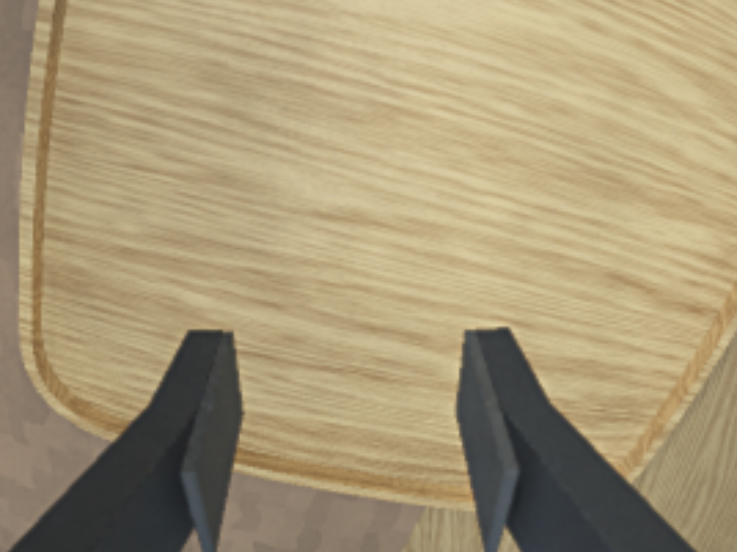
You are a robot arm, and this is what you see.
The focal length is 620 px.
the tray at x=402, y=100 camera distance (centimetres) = 17.9
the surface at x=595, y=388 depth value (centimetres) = 23.9
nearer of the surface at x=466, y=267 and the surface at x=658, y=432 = surface at x=466, y=267
